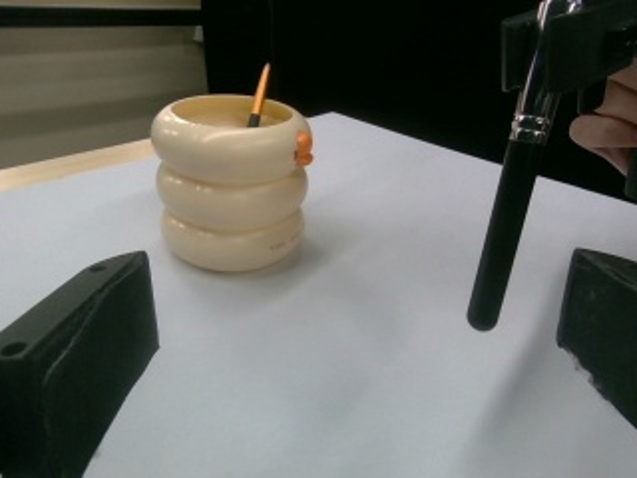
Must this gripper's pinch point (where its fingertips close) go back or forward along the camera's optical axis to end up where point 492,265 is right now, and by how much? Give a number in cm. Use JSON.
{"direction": "forward", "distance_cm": 4.9}

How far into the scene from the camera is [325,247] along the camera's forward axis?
33.4 cm

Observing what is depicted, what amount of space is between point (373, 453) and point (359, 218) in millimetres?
222

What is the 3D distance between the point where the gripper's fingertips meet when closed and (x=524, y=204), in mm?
82

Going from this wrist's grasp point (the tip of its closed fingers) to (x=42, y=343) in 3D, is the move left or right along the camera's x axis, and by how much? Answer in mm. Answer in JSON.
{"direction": "left", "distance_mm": 46}

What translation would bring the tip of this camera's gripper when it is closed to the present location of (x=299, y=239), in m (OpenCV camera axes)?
(-0.022, -0.007, 0.203)

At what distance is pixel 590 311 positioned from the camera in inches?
3.22

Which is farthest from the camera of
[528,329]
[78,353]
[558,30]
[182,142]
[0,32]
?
[0,32]

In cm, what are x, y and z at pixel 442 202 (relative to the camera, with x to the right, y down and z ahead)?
(12.2, -3.6, 42.5)

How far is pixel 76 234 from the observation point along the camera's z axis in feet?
1.037

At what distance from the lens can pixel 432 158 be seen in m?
0.531

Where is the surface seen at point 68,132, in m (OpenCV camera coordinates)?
(-0.840, -0.358, 1.431)

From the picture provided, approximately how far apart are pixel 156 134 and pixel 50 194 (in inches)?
6.70

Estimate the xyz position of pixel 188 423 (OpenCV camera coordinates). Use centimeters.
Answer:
(-5.9, 8.4, 19.5)

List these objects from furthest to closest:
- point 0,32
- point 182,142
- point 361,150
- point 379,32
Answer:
point 0,32
point 379,32
point 361,150
point 182,142

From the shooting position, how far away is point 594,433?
21.1 centimetres

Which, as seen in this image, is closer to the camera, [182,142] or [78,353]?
[78,353]

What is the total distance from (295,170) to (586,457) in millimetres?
214

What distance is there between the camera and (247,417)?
0.200 m

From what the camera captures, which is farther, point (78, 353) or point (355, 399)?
point (355, 399)

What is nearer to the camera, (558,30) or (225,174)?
(558,30)

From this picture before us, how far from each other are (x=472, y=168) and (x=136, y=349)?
49.8cm

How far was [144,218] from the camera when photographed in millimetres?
346

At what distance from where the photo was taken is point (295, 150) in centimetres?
26.4

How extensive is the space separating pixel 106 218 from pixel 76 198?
4.7cm

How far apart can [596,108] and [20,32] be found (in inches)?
59.79

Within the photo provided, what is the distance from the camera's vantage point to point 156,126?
0.260m
